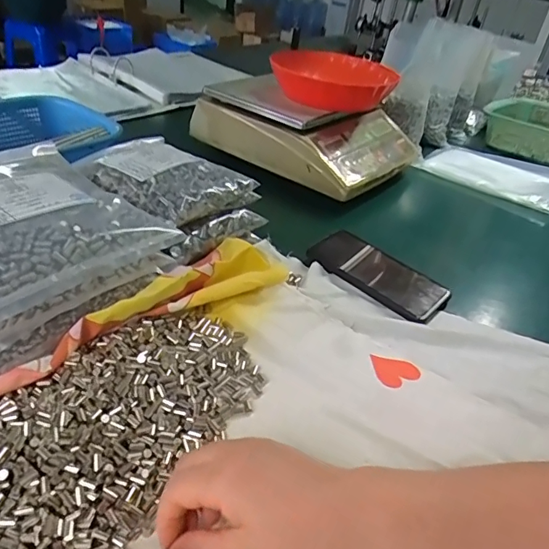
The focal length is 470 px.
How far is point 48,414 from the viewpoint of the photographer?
0.329 m

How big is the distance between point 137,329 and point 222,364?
0.279ft

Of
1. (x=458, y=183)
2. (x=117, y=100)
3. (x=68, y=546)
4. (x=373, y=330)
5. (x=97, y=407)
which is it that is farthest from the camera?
(x=117, y=100)

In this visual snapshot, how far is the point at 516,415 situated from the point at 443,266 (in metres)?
0.294

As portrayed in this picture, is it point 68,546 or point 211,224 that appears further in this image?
point 211,224

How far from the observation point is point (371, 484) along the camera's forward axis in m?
0.273

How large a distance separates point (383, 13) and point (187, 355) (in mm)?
1456

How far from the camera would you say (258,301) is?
48.9cm

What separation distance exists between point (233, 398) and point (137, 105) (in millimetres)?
743

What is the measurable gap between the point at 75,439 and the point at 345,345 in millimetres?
251

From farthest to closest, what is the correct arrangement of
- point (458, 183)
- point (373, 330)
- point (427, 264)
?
point (458, 183)
point (427, 264)
point (373, 330)

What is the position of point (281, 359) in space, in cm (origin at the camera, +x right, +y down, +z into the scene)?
(0.7, 7.9, 43.6)

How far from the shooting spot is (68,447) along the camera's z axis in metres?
0.315

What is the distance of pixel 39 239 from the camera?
361 mm

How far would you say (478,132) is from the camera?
1053mm

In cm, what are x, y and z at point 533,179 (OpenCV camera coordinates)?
(45.5, -16.6, 82.6)

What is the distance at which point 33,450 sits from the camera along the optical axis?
12.13 inches

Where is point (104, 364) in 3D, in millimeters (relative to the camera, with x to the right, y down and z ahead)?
(-138, 73, 380)

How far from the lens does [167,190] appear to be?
478mm

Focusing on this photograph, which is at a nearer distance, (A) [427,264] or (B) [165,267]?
(B) [165,267]

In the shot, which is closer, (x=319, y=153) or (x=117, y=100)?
(x=319, y=153)

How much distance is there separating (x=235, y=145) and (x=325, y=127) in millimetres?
150

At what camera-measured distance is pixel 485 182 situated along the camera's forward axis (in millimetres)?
827
